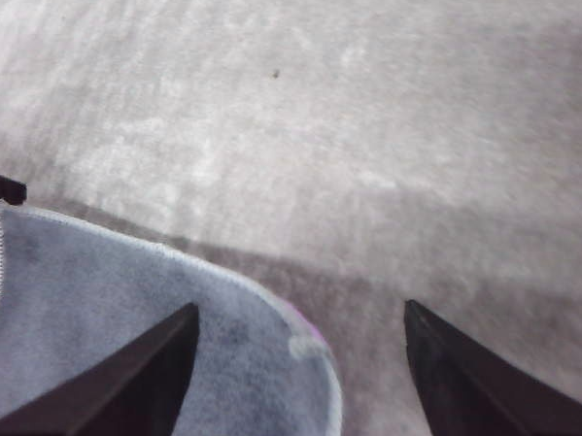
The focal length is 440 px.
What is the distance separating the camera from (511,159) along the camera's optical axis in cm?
14.1

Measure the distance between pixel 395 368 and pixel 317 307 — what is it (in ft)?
0.116

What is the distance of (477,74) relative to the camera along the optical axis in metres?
0.155

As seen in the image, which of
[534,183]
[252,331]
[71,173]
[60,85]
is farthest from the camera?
[60,85]

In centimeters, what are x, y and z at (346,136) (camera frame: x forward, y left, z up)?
(17.7, -2.3, 3.3)

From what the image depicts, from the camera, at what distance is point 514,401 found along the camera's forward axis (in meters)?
0.075

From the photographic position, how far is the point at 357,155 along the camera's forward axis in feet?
0.565

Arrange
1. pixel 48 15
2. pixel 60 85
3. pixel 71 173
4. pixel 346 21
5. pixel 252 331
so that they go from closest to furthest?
pixel 252 331 < pixel 346 21 < pixel 71 173 < pixel 60 85 < pixel 48 15

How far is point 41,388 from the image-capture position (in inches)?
9.38

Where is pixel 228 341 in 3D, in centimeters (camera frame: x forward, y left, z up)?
(18.0, 2.5, -5.0)

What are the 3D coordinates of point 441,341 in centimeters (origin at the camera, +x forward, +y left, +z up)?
(9.9, -3.4, -2.8)

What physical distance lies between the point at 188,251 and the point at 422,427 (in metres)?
0.124

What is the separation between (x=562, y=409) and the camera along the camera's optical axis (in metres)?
0.072

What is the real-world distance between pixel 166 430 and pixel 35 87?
32.8cm

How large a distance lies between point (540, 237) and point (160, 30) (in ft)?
0.791

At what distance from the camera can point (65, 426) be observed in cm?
6.9

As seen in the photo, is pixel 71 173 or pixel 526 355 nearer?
pixel 526 355

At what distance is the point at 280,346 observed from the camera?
163 millimetres

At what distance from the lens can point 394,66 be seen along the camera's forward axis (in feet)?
0.570

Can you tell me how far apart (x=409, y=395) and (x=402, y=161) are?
80 millimetres

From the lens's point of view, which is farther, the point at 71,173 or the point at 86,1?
the point at 86,1

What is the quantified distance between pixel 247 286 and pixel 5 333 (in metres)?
0.191

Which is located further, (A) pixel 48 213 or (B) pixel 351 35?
(A) pixel 48 213
